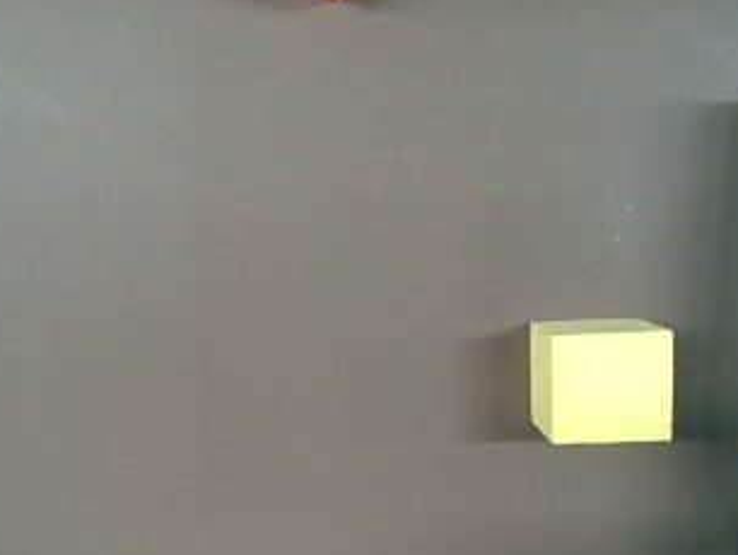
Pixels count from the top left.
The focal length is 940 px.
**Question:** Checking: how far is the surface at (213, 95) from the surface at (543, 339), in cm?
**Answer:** 23.2 cm

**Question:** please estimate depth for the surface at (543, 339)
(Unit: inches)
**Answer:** 20.6 in

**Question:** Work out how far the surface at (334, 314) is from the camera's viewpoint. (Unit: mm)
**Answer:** 551 mm

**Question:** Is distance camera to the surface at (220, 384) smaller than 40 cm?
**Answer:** no

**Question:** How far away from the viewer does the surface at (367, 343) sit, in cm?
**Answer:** 55.3 cm

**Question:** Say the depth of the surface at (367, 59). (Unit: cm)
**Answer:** 54.2 cm

